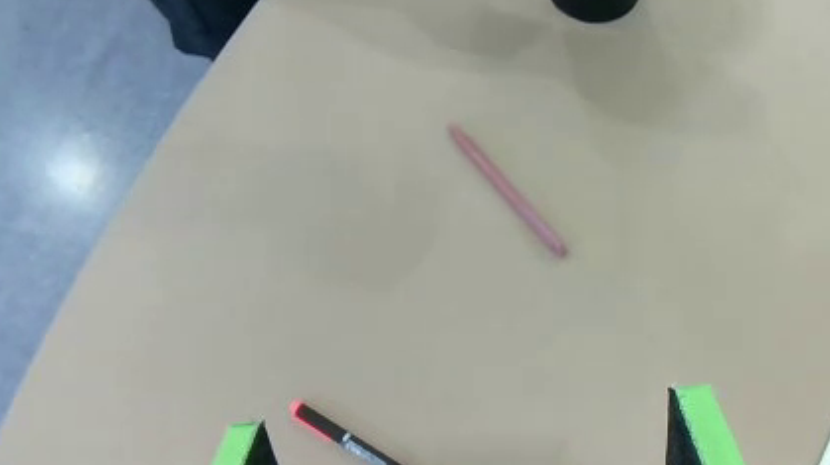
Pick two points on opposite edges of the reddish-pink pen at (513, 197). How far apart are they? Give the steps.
Physical size ≈ 14.1 cm
Edges: (449, 126), (564, 254)
Apparent size = √((564 - 449)² + (254 - 126)²) = 172 px
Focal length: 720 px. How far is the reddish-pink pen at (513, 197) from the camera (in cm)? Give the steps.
Distance from the camera = focal length · physical size / apparent size = 720 · 14.1 / 172 = 59.0 cm
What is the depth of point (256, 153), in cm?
59.9
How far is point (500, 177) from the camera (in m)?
0.56
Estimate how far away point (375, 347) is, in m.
0.53
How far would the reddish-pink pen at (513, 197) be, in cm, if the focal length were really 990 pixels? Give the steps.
Distance from the camera = focal length · physical size / apparent size = 990 · 14.1 / 172 = 81.2 cm
